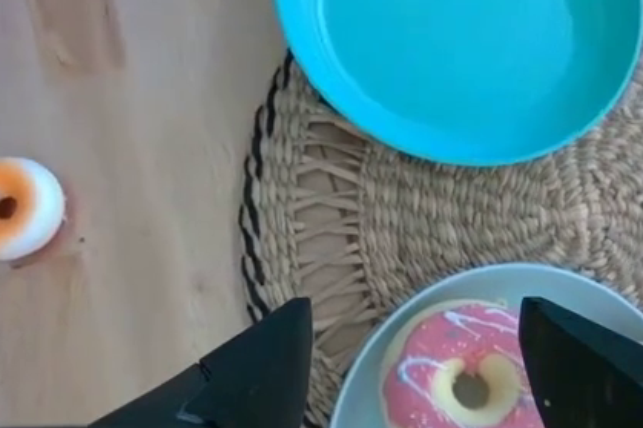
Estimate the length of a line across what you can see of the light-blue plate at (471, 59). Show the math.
Real span ≈ 17.5 cm
Edge pixels: (301, 65), (634, 65)
Apparent span = 634 - 301 = 333 px
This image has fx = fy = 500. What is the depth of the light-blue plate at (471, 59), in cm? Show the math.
Distance = focal length · real span / apparent span = 500 · 17.5 / 333 = 26.3 cm
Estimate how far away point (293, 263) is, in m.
0.255
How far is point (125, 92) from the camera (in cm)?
26.5
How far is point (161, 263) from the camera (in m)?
0.253
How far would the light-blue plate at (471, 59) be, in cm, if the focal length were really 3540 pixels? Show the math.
Distance = focal length · real span / apparent span = 3540 · 17.5 / 333 = 186.0 cm
